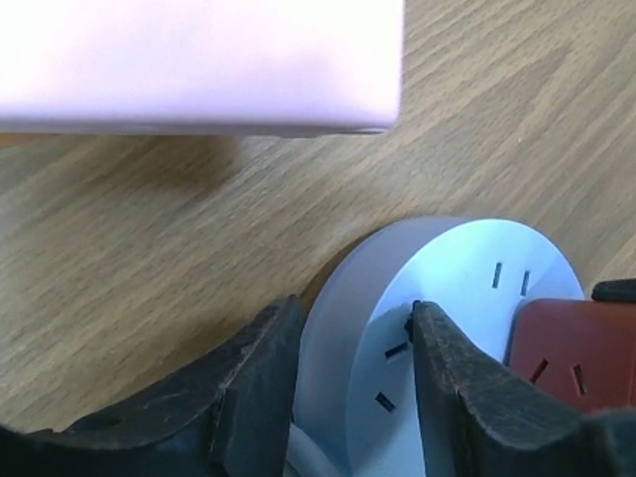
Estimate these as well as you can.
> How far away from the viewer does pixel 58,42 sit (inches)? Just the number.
3.0
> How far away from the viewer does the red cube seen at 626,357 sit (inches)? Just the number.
5.1
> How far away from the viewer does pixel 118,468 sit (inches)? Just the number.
2.0
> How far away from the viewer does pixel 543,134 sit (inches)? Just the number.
8.2
